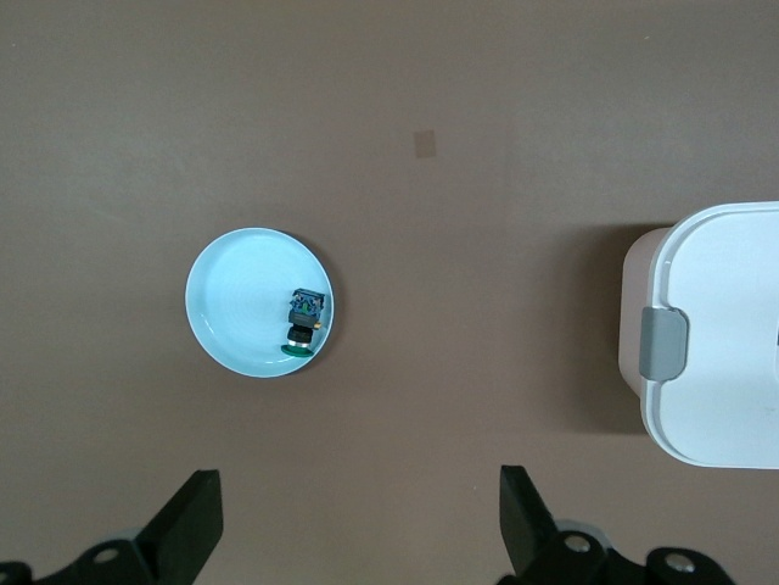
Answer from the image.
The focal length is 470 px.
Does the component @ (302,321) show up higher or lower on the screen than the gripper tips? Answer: In the photo, the component @ (302,321) appears higher than the gripper tips.
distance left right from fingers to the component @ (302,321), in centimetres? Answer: 9.7cm left, approximately.
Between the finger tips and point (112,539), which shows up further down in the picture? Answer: Point (112,539) is further down in the picture.
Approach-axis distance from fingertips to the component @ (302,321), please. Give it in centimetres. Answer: 39.3cm from the fingertips.
